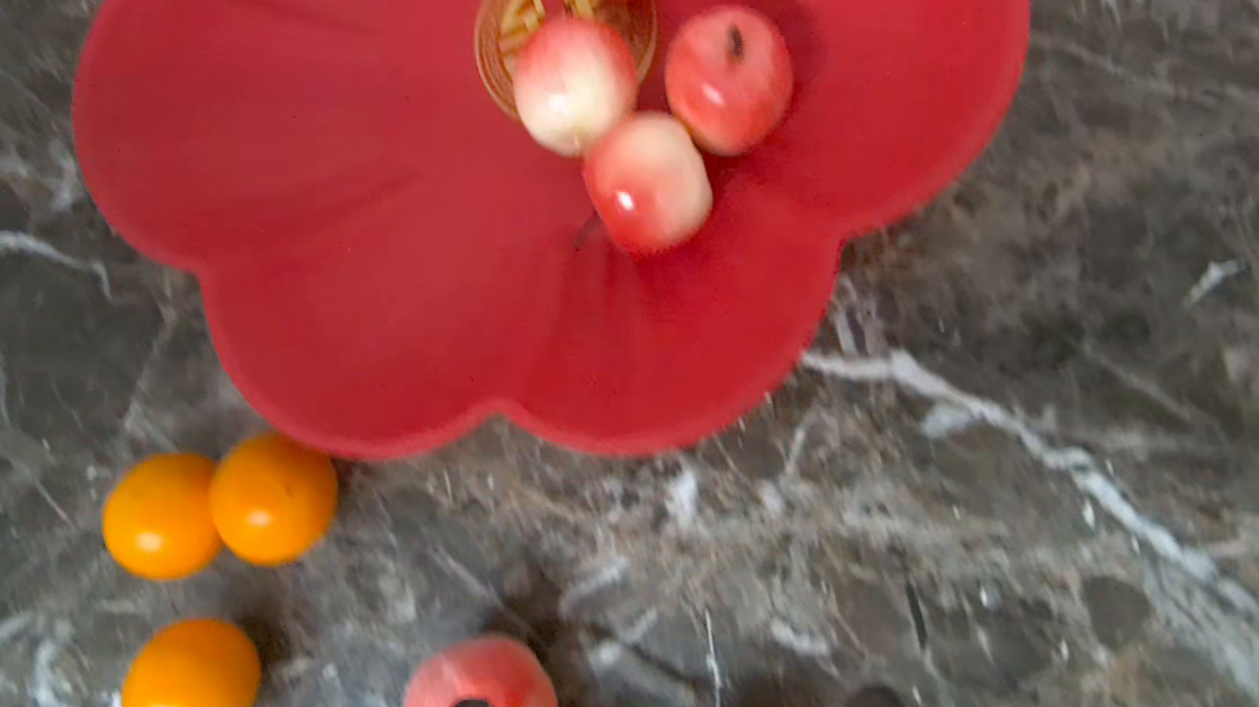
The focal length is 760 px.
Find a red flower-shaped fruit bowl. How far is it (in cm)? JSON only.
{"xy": [295, 103], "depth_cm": 23.7}
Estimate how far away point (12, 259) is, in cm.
26.4
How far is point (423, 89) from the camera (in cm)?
24.7
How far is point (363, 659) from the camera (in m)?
0.222
